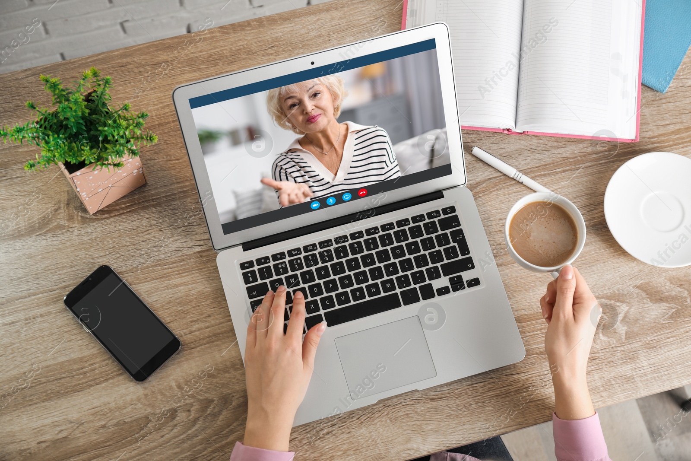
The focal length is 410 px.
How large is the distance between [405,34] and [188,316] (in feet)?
2.00

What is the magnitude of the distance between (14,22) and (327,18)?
1449 mm

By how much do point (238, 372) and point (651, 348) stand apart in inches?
28.5

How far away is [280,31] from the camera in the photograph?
2.75 ft

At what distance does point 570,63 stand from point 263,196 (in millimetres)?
617

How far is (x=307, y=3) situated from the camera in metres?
1.28

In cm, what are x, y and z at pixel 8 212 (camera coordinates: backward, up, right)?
(-79, 3, -64)

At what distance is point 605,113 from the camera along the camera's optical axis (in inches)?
30.4

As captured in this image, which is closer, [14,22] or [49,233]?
[49,233]

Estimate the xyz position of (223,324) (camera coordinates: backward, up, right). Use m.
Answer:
(-0.74, -0.17, -0.22)

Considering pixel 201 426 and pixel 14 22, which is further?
pixel 14 22

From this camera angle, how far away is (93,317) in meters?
0.73

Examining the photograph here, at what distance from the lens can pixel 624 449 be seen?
51.7 inches

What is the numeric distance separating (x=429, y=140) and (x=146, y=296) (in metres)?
0.58

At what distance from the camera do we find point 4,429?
0.71m

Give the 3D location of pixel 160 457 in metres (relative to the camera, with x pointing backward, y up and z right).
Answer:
(-0.70, -0.38, -0.31)

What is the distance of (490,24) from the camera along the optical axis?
785mm

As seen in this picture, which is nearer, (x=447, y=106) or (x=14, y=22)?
(x=447, y=106)

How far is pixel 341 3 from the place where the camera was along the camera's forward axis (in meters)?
0.85

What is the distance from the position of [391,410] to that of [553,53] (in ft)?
2.34

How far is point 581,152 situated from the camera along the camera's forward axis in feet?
2.63
